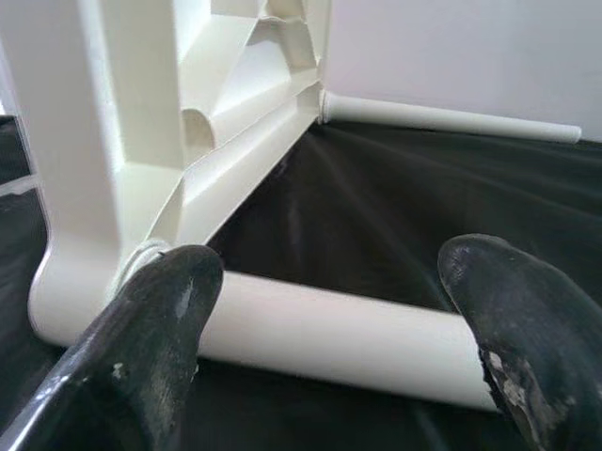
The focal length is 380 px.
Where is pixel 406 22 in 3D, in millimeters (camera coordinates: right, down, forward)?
(155, -293, 563)

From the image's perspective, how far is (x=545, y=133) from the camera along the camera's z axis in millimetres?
536

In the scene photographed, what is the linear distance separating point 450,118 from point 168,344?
1.877 feet

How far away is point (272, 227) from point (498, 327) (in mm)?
237

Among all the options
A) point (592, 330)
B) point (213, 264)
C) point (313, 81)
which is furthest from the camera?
point (313, 81)

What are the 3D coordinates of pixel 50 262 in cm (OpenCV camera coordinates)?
(-10.2, 1.8, 15.2)

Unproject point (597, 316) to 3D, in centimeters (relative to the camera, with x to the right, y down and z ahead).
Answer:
(4.8, 1.6, 6.1)

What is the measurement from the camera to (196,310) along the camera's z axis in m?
0.079

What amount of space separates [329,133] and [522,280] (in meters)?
0.506

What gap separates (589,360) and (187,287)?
70mm

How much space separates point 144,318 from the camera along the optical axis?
6.4 centimetres

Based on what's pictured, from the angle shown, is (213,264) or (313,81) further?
(313,81)

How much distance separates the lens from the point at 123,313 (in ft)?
0.209

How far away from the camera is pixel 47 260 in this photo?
152 mm

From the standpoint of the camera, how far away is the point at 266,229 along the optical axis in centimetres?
30.0

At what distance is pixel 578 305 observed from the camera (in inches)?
2.48

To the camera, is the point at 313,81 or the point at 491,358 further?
the point at 313,81

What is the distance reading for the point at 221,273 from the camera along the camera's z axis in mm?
95

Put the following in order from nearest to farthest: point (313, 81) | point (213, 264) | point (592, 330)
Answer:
point (592, 330) → point (213, 264) → point (313, 81)

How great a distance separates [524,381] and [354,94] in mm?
616

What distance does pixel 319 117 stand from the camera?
0.574 m
